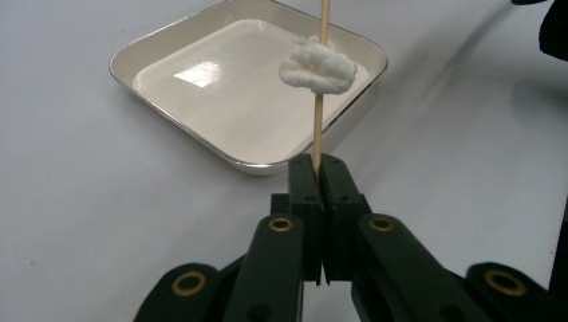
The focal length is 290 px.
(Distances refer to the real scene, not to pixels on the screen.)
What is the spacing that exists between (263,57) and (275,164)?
0.394 feet

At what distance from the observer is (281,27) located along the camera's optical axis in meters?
0.255

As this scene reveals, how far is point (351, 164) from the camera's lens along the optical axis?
17.1cm

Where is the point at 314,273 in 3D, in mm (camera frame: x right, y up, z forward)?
(8, -30, 78)

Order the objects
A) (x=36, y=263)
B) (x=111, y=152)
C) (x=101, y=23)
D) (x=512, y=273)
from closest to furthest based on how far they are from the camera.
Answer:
(x=512, y=273) < (x=36, y=263) < (x=111, y=152) < (x=101, y=23)

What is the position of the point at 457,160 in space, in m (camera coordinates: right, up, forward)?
(0.106, 0.001, 0.176)

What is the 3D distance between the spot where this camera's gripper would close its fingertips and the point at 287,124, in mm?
79

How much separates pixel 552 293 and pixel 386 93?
144 mm

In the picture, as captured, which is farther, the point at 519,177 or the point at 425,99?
the point at 425,99

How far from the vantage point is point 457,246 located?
142 millimetres

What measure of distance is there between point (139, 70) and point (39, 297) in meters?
0.150

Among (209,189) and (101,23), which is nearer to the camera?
(209,189)

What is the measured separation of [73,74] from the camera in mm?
207

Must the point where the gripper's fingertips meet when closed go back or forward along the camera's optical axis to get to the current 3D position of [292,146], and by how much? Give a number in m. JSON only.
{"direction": "forward", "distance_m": 0.061}

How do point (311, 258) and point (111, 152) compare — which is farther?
point (111, 152)

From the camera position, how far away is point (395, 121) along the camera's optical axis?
0.641 feet

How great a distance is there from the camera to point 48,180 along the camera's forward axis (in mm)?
153

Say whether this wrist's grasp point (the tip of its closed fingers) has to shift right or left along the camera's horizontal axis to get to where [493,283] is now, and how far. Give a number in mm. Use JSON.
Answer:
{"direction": "right", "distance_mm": 31}

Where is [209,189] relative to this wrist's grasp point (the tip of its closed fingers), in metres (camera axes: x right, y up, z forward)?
(-0.049, -0.008, 0.042)

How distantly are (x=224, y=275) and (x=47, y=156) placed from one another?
6.26 inches

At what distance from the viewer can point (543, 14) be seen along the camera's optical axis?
30.8 centimetres

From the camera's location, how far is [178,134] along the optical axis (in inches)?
6.99

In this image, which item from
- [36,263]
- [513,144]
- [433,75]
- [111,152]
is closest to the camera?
[36,263]

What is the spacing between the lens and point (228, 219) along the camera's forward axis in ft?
0.476

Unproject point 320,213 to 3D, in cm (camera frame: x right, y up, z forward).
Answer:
(1.0, -1.4, 7.9)

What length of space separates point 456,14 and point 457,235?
0.262 meters

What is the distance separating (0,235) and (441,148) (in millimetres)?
239
